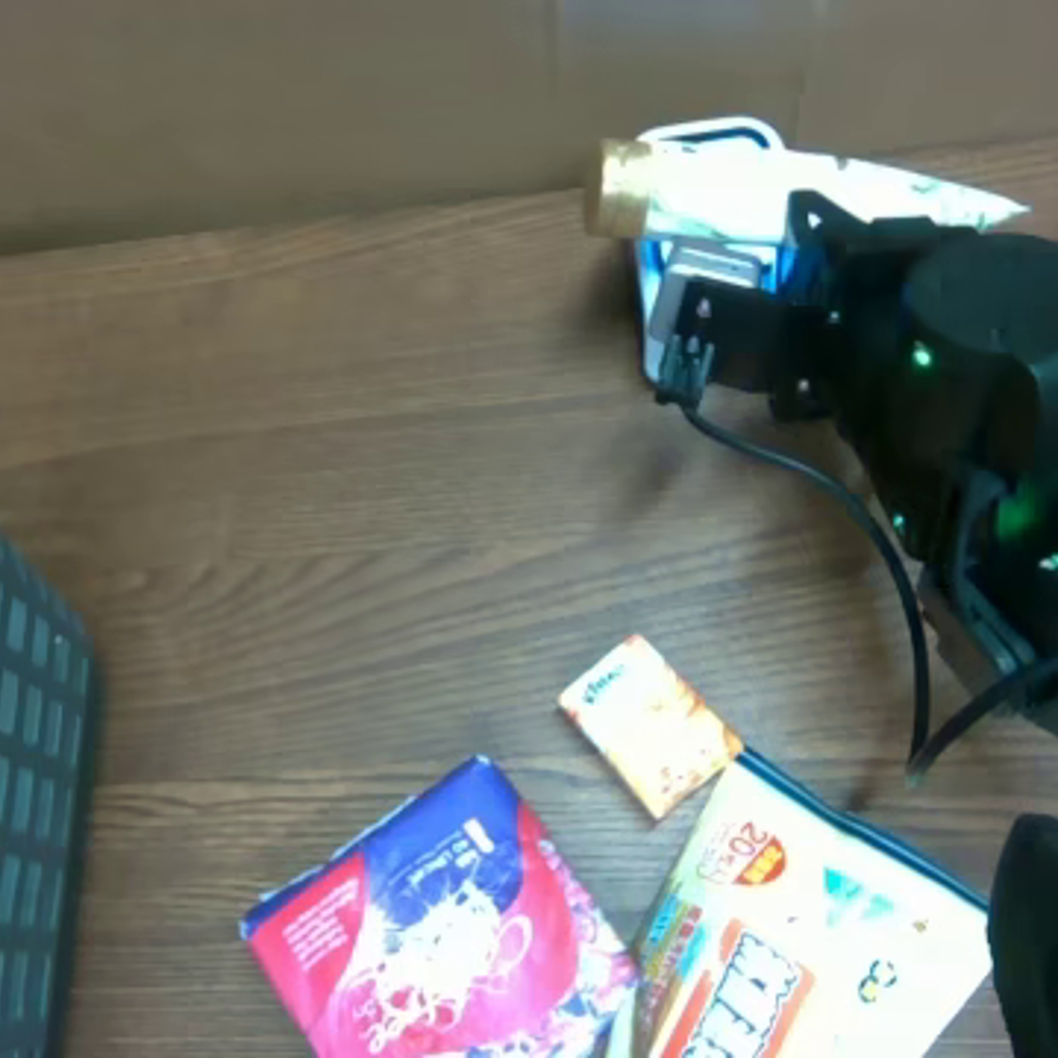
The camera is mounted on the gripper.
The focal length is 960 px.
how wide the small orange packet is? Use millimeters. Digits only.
74
